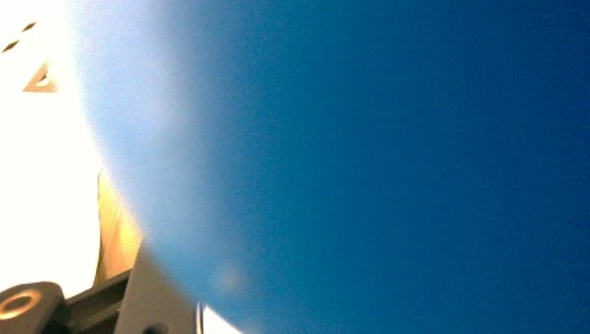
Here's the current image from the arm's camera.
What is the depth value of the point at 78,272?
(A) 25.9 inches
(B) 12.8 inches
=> B
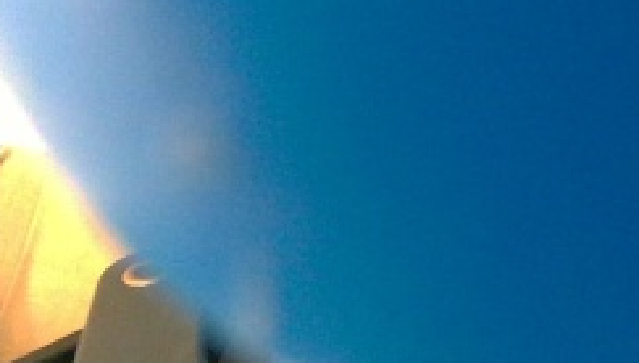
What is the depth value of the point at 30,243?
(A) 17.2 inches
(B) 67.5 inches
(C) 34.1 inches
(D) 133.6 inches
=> A
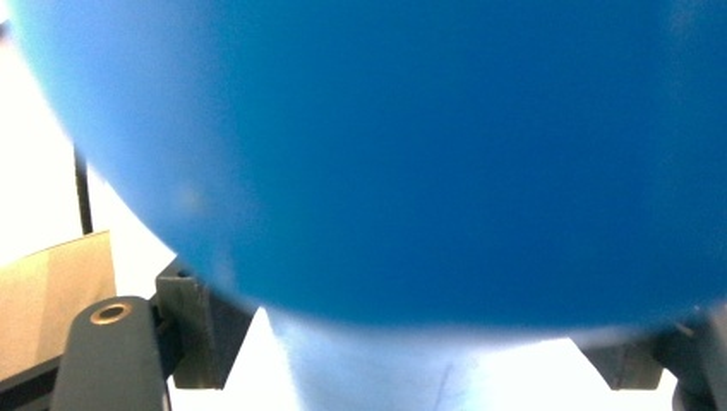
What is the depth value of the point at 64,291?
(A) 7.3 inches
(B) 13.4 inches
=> B
